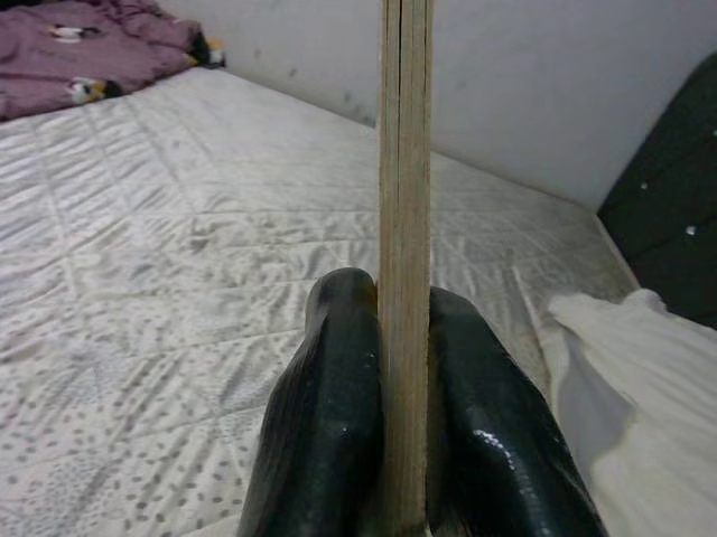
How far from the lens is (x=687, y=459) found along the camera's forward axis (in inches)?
16.30

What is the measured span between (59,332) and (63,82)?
26.70 inches

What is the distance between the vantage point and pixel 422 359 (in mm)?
69

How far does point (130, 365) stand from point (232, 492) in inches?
6.82

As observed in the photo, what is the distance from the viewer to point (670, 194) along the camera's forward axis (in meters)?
1.03

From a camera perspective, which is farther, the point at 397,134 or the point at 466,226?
the point at 466,226

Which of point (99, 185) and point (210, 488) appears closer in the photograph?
point (210, 488)

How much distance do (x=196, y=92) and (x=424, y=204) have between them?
4.110 ft

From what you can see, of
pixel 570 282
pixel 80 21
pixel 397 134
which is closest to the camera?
pixel 397 134

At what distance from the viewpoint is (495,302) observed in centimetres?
78.9

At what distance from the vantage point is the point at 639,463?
42.4 cm

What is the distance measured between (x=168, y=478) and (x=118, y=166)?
57.4 cm

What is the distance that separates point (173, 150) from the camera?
34.28 inches

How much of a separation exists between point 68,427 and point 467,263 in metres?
0.68

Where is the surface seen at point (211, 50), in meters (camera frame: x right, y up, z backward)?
(-0.441, 0.631, -1.325)

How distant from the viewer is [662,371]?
0.51 m

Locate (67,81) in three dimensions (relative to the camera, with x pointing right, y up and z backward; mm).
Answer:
(-594, 374, -915)

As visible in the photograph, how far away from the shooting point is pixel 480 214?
3.574 feet

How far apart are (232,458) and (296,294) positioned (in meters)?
0.26

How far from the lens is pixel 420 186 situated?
74 millimetres

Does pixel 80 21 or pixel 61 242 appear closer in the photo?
pixel 61 242

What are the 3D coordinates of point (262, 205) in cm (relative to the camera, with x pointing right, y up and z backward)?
(-17.7, 10.9, -81.1)

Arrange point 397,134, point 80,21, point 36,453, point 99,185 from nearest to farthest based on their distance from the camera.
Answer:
point 397,134 → point 36,453 → point 99,185 → point 80,21
